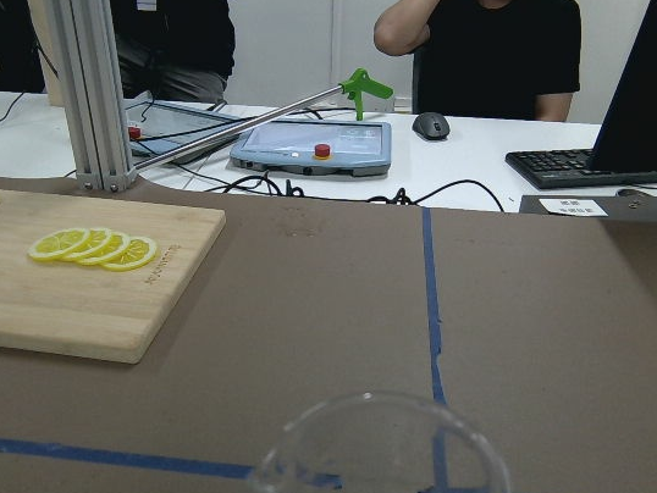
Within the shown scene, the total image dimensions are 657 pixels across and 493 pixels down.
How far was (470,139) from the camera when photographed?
119.7cm

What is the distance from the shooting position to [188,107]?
48.52 inches

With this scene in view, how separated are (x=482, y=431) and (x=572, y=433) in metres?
0.064

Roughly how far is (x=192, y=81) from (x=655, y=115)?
1273mm

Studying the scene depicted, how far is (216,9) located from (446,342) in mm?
1462

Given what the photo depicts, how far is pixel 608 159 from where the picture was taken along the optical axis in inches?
28.06

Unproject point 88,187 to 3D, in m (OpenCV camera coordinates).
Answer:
(-0.296, -0.073, 0.695)

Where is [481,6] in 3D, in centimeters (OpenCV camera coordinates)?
(36.9, -57.9, 134.2)

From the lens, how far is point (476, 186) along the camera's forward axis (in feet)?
3.272

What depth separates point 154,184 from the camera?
716 millimetres

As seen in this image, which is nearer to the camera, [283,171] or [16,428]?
[16,428]

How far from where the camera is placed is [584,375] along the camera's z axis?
1.500ft

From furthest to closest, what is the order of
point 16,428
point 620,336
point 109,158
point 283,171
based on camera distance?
1. point 283,171
2. point 109,158
3. point 620,336
4. point 16,428

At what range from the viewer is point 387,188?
0.976m

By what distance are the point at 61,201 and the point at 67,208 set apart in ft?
0.060

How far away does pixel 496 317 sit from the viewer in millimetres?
517

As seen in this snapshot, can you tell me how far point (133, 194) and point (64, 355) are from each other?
0.900 ft

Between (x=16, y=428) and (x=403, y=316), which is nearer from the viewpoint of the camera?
(x=16, y=428)

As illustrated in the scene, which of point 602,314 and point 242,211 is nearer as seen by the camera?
point 602,314

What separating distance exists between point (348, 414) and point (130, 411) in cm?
15.8

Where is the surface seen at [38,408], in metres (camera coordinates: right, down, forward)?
(-0.211, 0.117, 0.414)

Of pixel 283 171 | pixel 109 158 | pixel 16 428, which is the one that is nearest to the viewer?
pixel 16 428

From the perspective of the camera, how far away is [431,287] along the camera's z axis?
1.824 feet
